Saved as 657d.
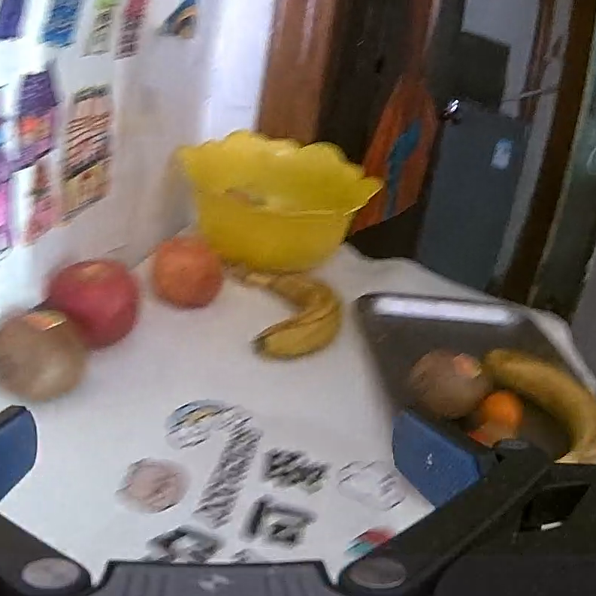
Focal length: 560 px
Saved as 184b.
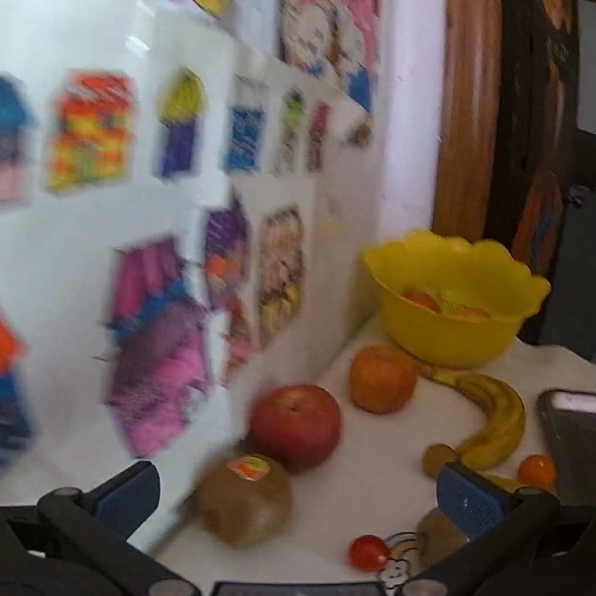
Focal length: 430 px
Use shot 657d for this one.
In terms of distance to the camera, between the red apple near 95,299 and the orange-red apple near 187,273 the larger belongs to the orange-red apple.
